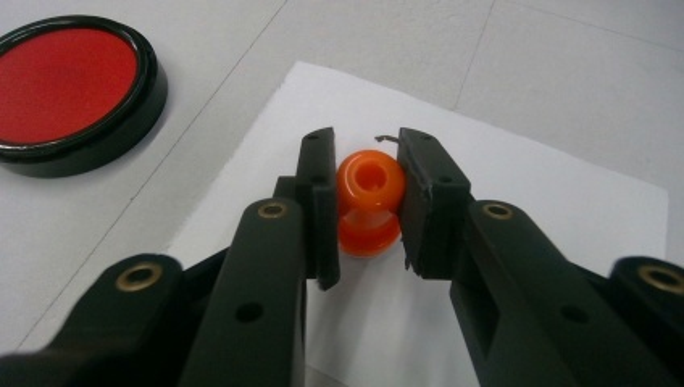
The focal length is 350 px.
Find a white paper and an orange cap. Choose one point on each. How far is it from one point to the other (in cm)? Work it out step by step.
White paper: pixel (383, 332), depth ≈ 10.1 cm
Orange cap: pixel (371, 181), depth ≈ 10.4 cm
Offset across the image ≈ 4.4 cm
Depth offset = 10.4 − 10.1 = 0.3 cm
Straight-line distance = √(offset across the image² + depth offset²) = √(4.4² + 0.3²) = 4.4 cm
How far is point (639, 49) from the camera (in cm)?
15.8
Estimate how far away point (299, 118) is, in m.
0.136
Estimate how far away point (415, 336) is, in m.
0.101
